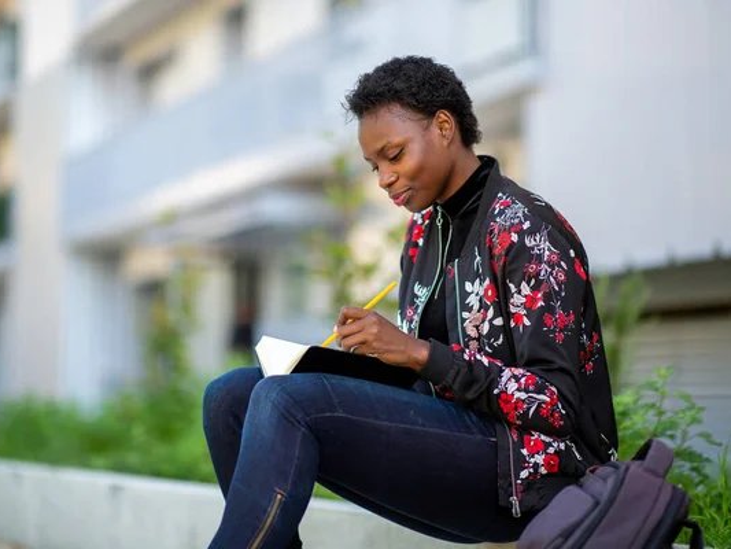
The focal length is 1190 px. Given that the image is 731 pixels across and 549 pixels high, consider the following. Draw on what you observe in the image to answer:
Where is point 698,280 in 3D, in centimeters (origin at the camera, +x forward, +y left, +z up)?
(679, -189, -4)

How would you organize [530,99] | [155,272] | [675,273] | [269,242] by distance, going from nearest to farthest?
1. [675,273]
2. [530,99]
3. [269,242]
4. [155,272]

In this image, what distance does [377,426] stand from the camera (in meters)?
2.48

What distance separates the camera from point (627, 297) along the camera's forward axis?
5431 millimetres

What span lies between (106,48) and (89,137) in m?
1.31

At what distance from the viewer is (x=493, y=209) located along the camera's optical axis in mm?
2683

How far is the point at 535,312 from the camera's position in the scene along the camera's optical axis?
249cm

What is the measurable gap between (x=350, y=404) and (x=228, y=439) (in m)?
0.49

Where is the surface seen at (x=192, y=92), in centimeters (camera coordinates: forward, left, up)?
(1433, 207, 218)

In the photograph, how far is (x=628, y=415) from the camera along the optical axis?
3.88 m

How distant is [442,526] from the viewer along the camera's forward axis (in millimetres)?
2620

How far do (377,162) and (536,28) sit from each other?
601cm

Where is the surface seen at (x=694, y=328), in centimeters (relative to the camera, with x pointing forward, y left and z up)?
(695, -191, -31)

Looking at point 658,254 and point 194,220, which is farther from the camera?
point 194,220

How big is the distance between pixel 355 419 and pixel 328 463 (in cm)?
12

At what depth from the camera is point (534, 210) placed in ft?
8.64

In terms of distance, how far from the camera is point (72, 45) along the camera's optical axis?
1698cm

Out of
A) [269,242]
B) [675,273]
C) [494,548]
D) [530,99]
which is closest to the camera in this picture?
[494,548]

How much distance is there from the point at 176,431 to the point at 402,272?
217 inches

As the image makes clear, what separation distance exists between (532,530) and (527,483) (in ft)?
0.72

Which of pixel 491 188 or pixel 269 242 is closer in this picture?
pixel 491 188

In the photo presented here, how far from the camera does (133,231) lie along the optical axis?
1592 cm

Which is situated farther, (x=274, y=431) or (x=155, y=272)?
(x=155, y=272)
